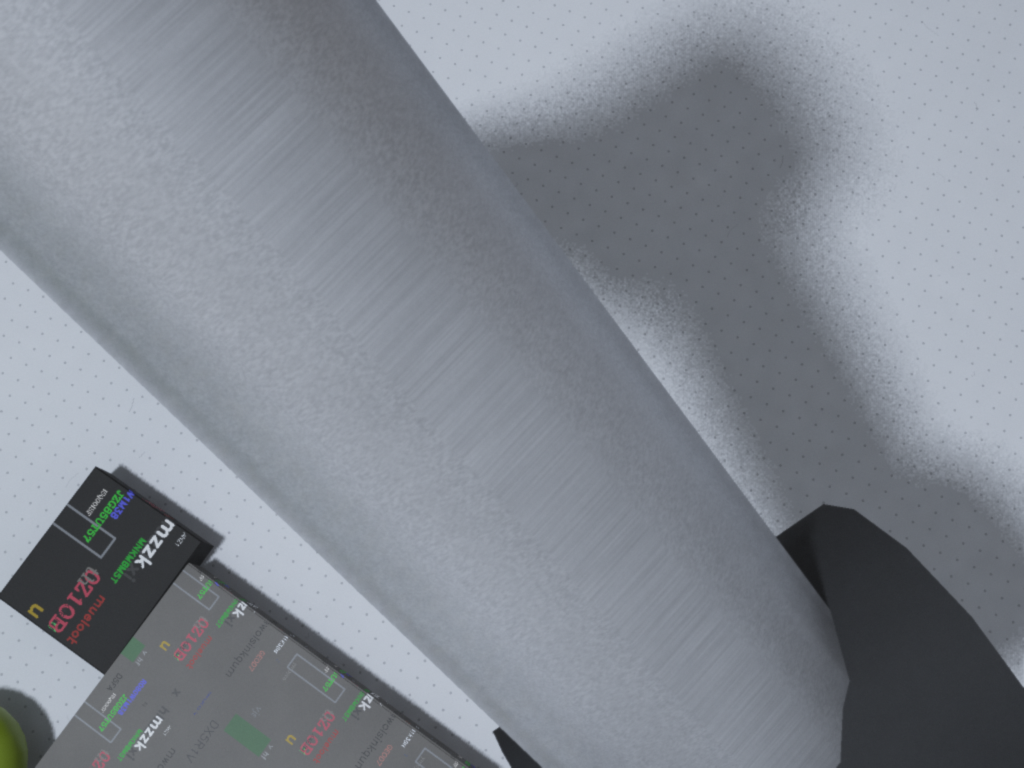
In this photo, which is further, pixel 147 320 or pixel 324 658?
pixel 324 658

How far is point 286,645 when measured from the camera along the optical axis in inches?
26.37

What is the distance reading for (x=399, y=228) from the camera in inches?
8.01

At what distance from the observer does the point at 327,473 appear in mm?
220

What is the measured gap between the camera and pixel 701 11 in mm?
777

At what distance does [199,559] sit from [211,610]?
36 millimetres

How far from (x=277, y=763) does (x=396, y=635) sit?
8.9 cm

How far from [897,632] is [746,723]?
0.048 meters

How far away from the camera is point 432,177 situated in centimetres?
20.9

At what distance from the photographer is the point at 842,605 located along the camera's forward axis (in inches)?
11.81

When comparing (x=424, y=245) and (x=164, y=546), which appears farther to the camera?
(x=164, y=546)

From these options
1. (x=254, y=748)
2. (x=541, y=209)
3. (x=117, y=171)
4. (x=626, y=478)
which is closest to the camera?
(x=117, y=171)

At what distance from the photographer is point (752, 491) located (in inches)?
28.26

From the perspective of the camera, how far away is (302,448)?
21.7 centimetres

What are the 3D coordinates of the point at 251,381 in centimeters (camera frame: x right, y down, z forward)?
(-4.1, 0.0, 20.8)

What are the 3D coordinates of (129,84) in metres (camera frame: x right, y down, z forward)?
(-0.052, -0.040, 0.179)

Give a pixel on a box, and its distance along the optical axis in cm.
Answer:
[102,568], 68.1 cm

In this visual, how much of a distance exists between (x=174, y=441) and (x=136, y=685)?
0.133 metres
